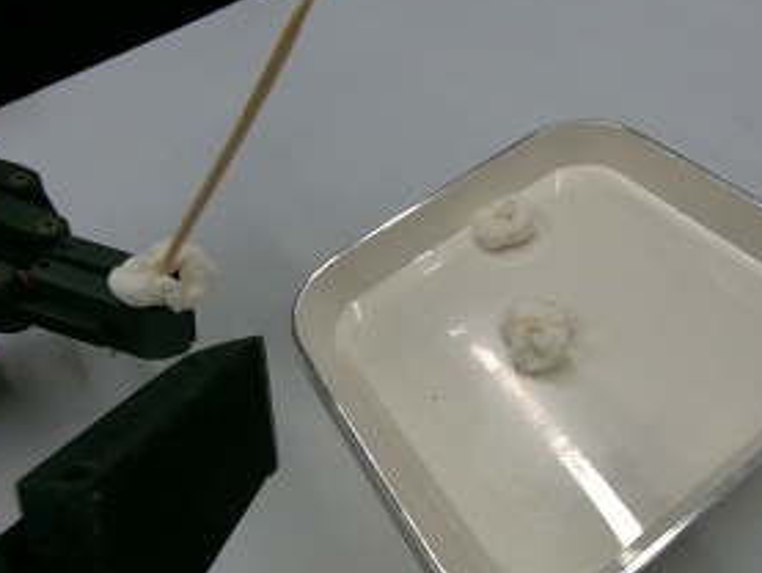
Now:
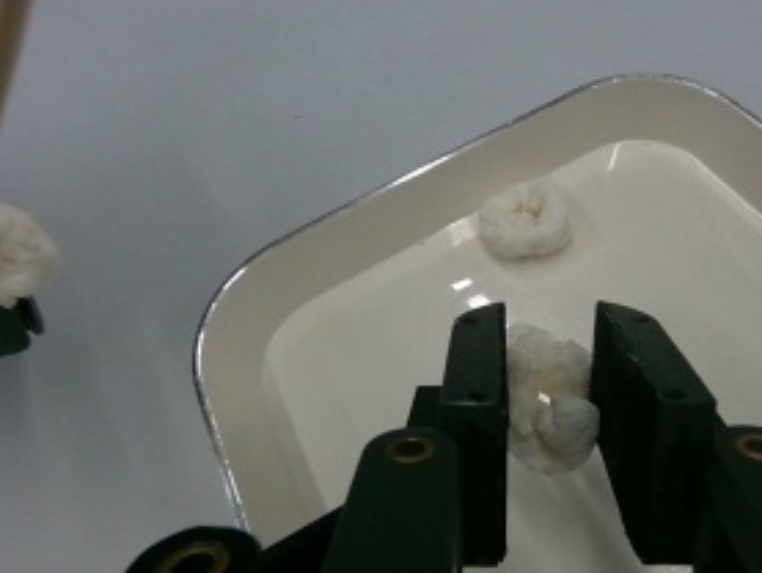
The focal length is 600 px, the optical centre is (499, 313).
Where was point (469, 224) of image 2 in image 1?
[466, 232]
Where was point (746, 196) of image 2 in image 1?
[651, 191]
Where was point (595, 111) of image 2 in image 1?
[543, 148]
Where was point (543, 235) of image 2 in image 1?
[515, 229]
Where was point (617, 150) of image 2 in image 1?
[560, 173]
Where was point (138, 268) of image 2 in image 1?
[231, 293]
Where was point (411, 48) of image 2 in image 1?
[408, 123]
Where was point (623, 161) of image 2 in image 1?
[565, 179]
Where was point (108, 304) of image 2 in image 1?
[214, 319]
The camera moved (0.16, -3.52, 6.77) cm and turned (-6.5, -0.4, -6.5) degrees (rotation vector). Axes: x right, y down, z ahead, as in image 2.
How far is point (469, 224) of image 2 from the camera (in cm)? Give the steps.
Same point in image 1: (466, 232)
Lens distortion: small
Corrected for the turn = (466, 232) rotated by (6.5, 0.4, 6.5) degrees = (483, 158)
Shift in y = 158 - 224 = -66 px
Pixels from centre = 158 - 313 = -155 px
Depth = (focal length * move down - pixels from centre * move ahead) / shift = (600 * (-3.52) - (-155) * 6.77) / (-66) = (-2112 - (-1049.35)) / (-66) = -1062.65 / (-66) = 16.1 cm
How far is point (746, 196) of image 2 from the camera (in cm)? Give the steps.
Same point in image 1: (651, 191)
Lens distortion: small
Corrected for the turn = (651, 191) rotated by (6.5, 0.4, 6.5) degrees = (677, 137)
Shift in x = 677 - 746 = -69 px
Pixels from centre = 677 - 499 = 178 px
Depth = (focal length * move right - pixels from centre * move ahead) / shift = (600 * 0.16 - 178 * 6.77) / (-69) = (96 - 1205.06) / (-69) = -1109.06 / (-69) = 16.1 cm
